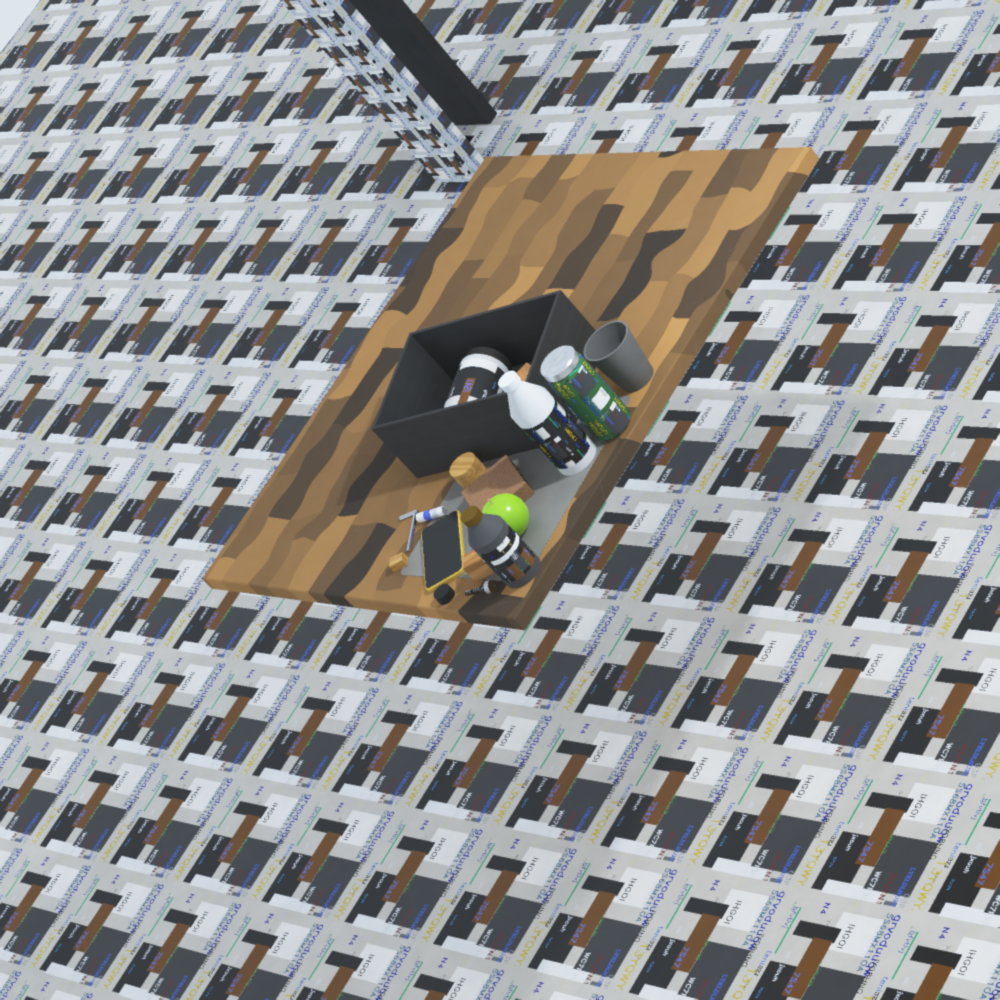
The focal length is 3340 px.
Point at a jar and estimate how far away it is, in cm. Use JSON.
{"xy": [585, 393], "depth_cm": 483.9}
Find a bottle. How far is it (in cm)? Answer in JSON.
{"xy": [500, 547], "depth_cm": 475.0}
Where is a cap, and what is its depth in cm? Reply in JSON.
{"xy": [444, 594], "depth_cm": 487.3}
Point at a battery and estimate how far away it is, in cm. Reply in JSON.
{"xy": [431, 514], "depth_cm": 503.4}
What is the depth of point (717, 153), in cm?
523.6
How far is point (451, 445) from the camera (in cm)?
505.4
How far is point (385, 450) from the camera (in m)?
5.253
